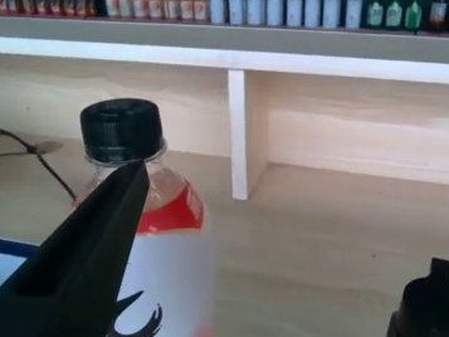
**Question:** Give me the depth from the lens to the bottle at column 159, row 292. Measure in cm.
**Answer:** 16.9 centimetres

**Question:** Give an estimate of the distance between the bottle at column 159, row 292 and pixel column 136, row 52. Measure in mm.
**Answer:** 279 millimetres

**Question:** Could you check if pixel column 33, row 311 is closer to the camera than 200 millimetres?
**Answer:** yes

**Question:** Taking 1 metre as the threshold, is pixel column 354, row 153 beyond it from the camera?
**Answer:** no

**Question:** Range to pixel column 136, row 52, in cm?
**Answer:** 39.4 centimetres

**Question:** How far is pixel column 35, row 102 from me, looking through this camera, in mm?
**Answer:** 565 millimetres

